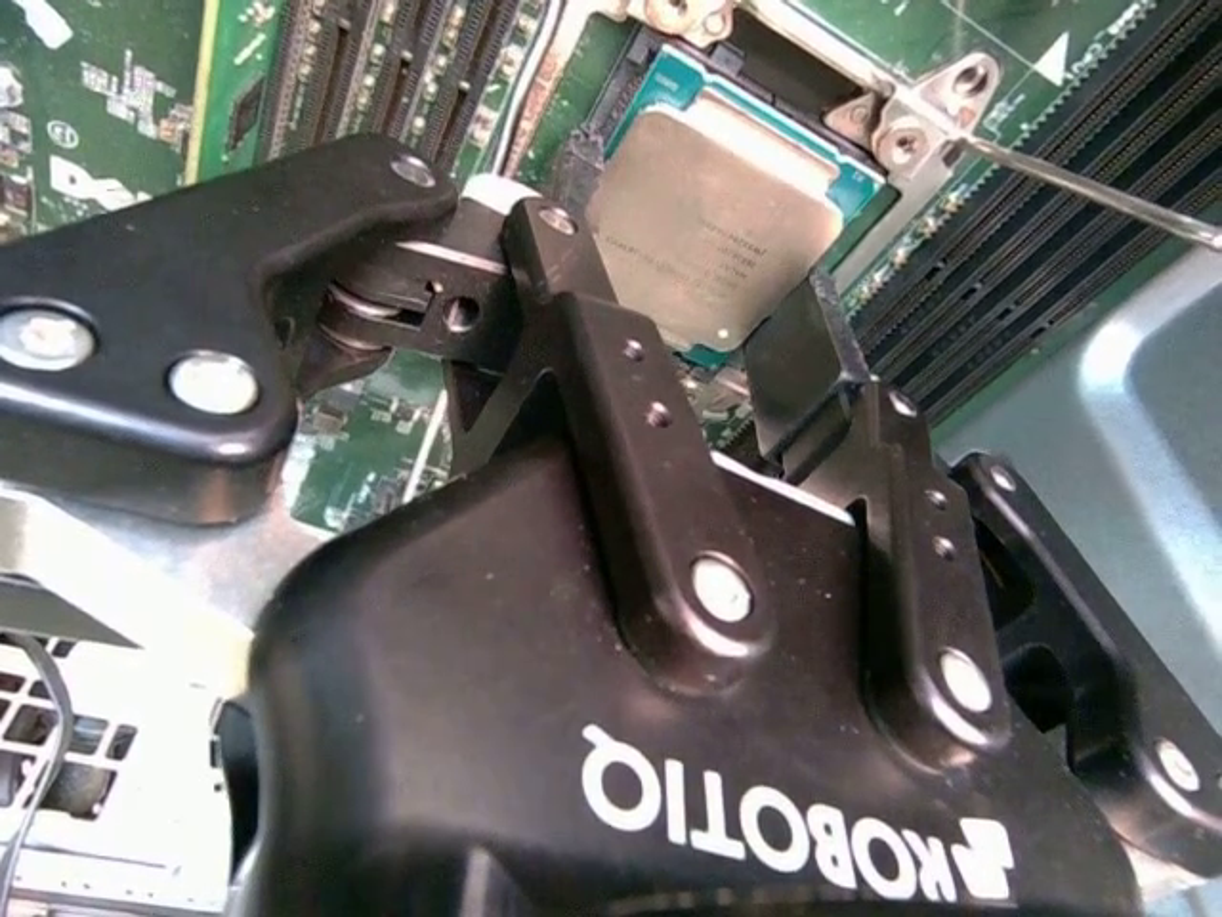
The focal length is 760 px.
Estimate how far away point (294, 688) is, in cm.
5.0
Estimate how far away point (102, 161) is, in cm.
14.3
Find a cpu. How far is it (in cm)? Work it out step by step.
Location: (737, 203)
Edges: (610, 156), (803, 276)
Span in pixels = √((803 − 610)² + (276 − 156)²) = 227 px
Real span ≈ 4.0 cm
Depth = focal length × real span ÷ span in pixels = 760 × 4.0 ÷ 227 = 13.4 cm
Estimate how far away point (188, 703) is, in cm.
23.9
